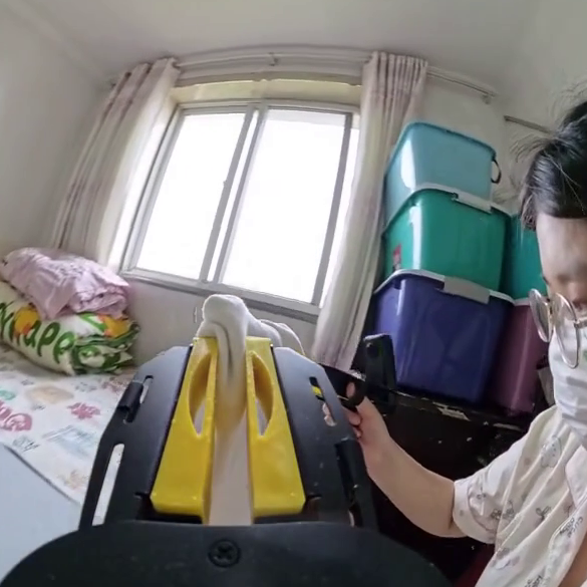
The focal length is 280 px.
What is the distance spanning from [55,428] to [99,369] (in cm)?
81.6

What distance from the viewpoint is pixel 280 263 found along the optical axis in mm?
2060

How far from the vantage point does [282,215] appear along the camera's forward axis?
2.111 m

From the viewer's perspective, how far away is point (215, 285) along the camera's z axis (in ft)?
6.387

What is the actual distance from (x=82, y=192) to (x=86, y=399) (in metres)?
1.846

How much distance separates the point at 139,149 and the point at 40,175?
100.8 cm

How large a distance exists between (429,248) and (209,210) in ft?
5.720

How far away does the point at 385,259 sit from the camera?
4.920 ft

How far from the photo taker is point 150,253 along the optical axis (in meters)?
2.200

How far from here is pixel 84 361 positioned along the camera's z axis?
124.1 centimetres

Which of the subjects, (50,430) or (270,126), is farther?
(270,126)

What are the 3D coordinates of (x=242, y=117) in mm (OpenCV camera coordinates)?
(-387, -1618, 2312)

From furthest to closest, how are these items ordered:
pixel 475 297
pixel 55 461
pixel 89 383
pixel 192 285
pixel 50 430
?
pixel 192 285 → pixel 89 383 → pixel 475 297 → pixel 50 430 → pixel 55 461

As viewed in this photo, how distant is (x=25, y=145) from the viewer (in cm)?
153.1

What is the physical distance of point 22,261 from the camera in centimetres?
126.5

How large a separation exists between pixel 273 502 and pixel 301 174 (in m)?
2.311

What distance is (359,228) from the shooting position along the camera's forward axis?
1.557 m

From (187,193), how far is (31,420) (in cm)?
209.4

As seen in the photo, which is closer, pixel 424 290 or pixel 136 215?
pixel 424 290

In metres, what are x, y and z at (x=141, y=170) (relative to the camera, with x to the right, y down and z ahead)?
(-1.235, -1.111, 2.082)

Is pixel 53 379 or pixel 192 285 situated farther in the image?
pixel 192 285

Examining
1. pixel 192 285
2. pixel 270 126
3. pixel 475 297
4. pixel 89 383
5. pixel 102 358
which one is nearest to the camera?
pixel 475 297

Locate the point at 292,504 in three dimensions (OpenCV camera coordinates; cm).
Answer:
(0.2, 5.0, 5.7)
